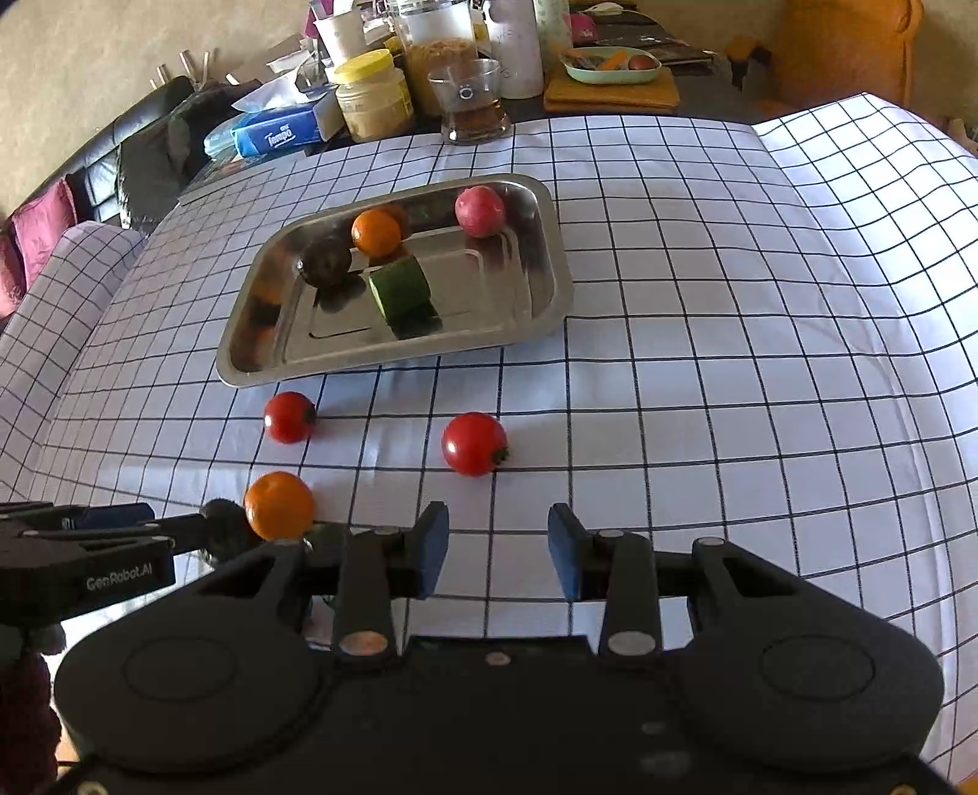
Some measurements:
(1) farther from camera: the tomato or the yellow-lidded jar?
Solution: The yellow-lidded jar
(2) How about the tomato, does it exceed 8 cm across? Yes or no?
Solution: No
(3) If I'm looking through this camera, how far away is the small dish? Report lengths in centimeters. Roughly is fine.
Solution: ~47 cm
